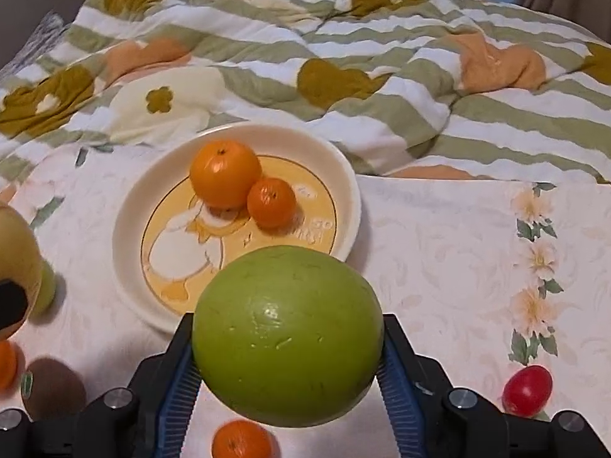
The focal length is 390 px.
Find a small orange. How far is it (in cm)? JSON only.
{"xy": [271, 203], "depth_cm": 28.1}
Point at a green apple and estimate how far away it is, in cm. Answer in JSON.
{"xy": [287, 338], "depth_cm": 8.5}
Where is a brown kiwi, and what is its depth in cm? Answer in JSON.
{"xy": [56, 392], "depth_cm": 21.5}
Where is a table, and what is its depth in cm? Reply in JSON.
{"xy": [463, 250], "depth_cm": 26.8}
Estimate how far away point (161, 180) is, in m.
0.340
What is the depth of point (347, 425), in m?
0.212
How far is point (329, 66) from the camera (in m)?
0.685
